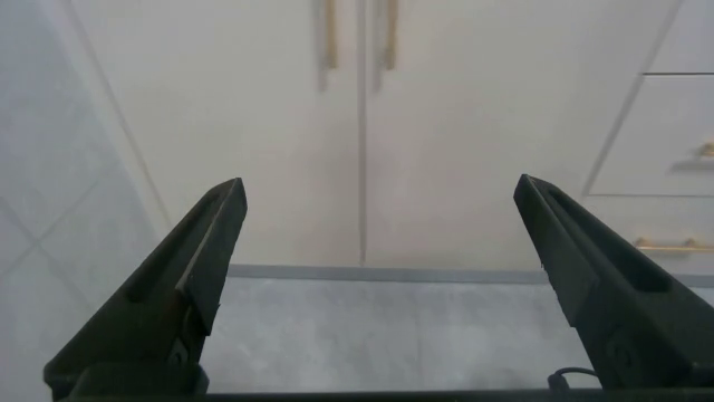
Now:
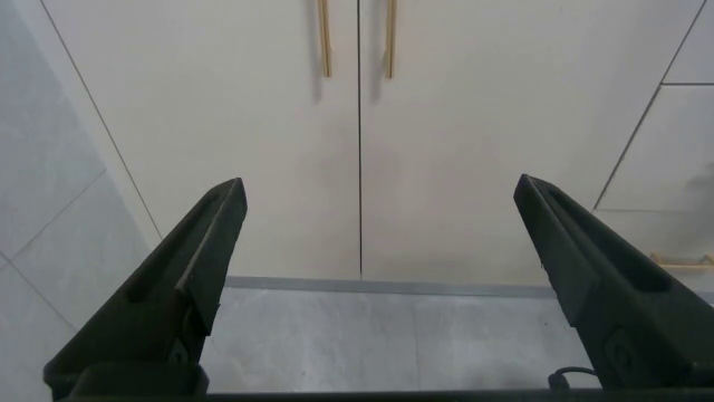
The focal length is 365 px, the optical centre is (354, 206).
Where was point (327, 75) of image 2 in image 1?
[332, 66]
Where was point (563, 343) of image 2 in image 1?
[558, 327]
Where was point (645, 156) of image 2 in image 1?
[631, 145]
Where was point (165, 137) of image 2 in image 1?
[177, 129]
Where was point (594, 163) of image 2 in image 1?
[583, 151]
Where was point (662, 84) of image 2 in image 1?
[645, 74]
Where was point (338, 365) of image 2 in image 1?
[342, 349]
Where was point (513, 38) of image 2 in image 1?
[505, 32]
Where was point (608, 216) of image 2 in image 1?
[598, 202]
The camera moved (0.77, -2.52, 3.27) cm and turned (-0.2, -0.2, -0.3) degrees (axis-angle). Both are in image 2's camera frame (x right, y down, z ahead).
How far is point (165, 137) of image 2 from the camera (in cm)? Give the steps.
In image 1: (177, 129)
Lens distortion: small
With the camera's turn undone = (177, 129) rotated by (0.2, 0.2, 0.3) degrees = (179, 127)
Disparity in x = 179 - 165 = 14 px
Pixels from centre = 179 - 354 = -175 px
Depth = (focal length * move right - pixels from centre * move ahead) / disparity = (365 * 0.77 - (-175) * 3.27) / 14 = (281.05 - (-572.25)) / 14 = 853.3 / 14 = 60.9 cm
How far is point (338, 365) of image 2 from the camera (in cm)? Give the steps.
In image 1: (342, 349)
Lens distortion: small
With the camera's turn undone = (342, 349) rotated by (0.2, 0.2, 0.3) degrees = (343, 347)
Disparity in y = 347 - 365 = -18 px
Pixels from centre = 347 - 206 = 141 px
Depth = (focal length * move down - pixels from centre * move ahead) / disparity = (365 * (-2.52) - 141 * 3.27) / (-18) = (-919.8 - 461.07) / (-18) = -1380.87 / (-18) = 76.7 cm
